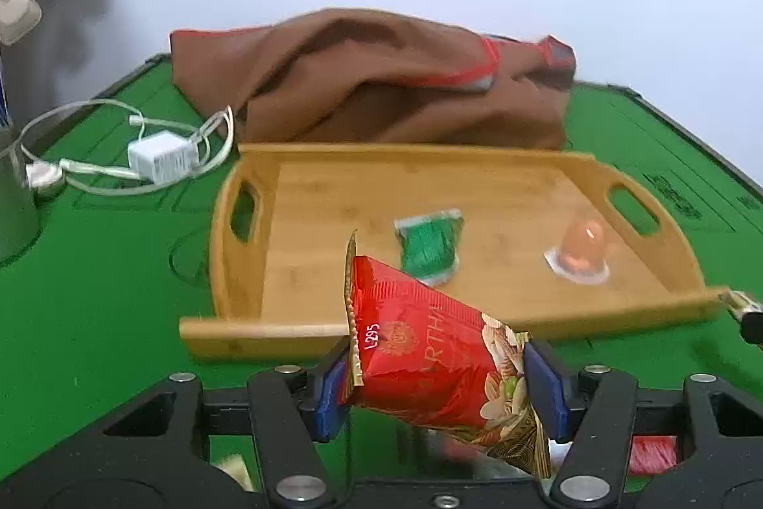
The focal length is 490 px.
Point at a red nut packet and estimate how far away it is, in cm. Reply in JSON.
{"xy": [428, 361], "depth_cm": 12.6}
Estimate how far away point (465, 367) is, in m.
0.132
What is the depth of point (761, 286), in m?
0.396
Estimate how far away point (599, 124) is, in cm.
73.8
